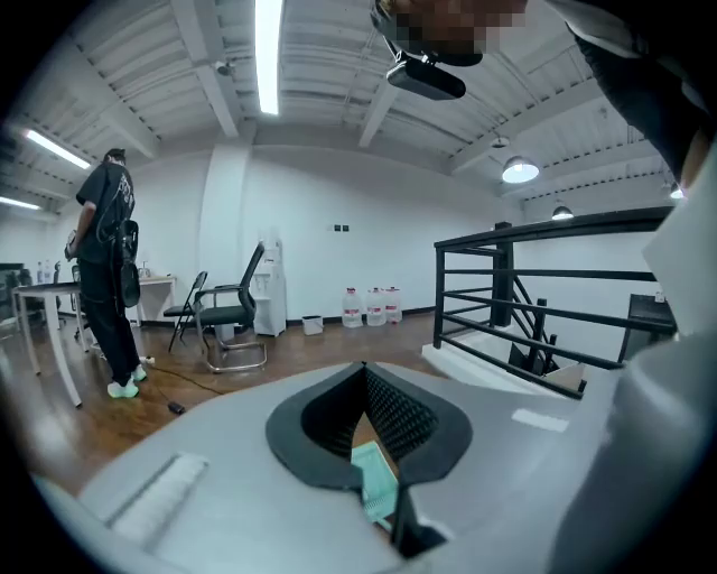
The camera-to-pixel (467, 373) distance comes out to 73 centimetres.
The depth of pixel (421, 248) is 206 centimetres.
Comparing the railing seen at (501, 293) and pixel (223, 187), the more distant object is pixel (223, 187).
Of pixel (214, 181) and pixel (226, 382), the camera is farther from pixel (214, 181).
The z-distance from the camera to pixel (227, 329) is 132 centimetres.
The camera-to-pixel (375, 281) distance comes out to 197 centimetres.
